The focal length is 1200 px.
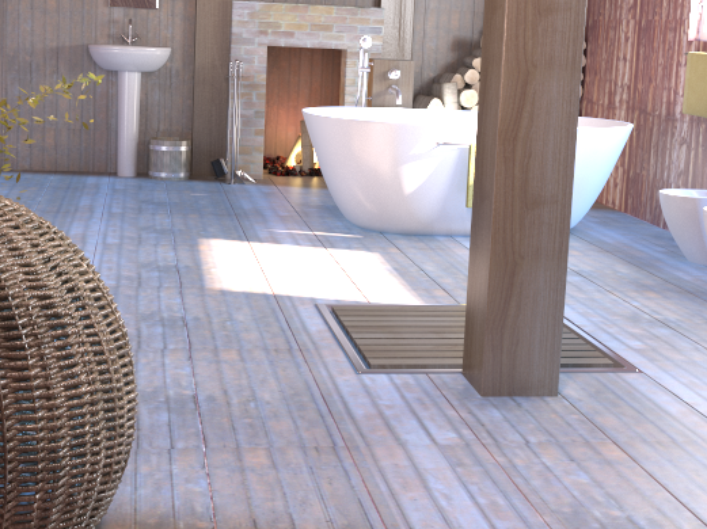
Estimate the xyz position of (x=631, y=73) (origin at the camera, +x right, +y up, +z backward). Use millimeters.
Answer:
(1868, 1280, -8006)

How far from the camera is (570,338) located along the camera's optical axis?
462 cm

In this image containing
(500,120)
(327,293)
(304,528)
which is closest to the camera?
(304,528)

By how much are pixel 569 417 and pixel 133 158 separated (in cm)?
559

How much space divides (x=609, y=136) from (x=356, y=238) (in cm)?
156

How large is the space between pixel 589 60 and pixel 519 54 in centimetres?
535

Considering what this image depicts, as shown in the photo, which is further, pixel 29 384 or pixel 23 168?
pixel 23 168

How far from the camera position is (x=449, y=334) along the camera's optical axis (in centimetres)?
459

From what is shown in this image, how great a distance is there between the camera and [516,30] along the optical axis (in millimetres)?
3643

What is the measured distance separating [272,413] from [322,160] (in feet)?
11.1

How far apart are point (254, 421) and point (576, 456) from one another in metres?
0.92

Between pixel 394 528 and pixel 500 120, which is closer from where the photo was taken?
pixel 394 528

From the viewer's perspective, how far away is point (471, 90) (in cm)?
874

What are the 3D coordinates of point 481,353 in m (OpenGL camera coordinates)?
(0.41, -0.28, -3.87)

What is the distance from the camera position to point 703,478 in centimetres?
324

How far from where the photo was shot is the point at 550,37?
144 inches

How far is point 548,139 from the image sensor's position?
3727mm

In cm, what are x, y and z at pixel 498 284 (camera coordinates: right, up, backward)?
(46, -6, -380)

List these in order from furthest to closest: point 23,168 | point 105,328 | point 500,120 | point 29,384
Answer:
point 23,168 → point 500,120 → point 105,328 → point 29,384

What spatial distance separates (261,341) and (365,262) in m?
1.62

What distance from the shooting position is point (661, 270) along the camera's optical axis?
20.0ft

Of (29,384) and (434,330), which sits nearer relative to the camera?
(29,384)

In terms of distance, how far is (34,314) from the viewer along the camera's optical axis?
236cm
